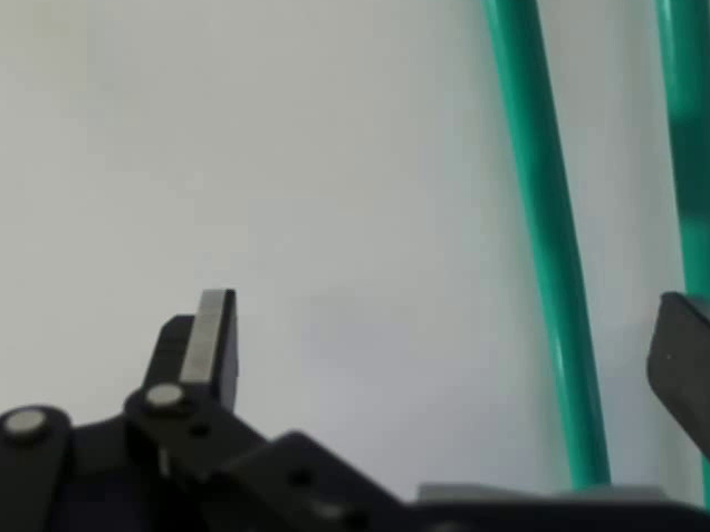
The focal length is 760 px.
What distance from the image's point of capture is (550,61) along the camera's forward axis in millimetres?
158

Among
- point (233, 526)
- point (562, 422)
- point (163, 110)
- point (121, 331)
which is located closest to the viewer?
point (233, 526)

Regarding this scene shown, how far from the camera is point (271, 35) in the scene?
5.88 inches

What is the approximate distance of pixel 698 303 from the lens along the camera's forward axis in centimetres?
15.3

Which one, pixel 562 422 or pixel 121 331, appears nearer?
pixel 121 331

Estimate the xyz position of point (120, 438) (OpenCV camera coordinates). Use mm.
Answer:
(-35, 26, 114)

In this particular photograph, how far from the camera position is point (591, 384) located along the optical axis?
19.1cm

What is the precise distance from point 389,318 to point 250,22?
7.5 centimetres

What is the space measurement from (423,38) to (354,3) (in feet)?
0.052

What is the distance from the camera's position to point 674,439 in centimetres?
20.7

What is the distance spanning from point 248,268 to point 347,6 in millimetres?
62

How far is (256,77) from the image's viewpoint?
0.153m

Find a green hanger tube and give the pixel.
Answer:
(536, 136)

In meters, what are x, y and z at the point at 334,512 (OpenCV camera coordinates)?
(-0.002, 0.027, 0.086)

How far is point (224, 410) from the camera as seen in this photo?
112mm

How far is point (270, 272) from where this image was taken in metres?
0.174

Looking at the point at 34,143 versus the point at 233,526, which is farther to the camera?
the point at 34,143

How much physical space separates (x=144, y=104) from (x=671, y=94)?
10.7cm
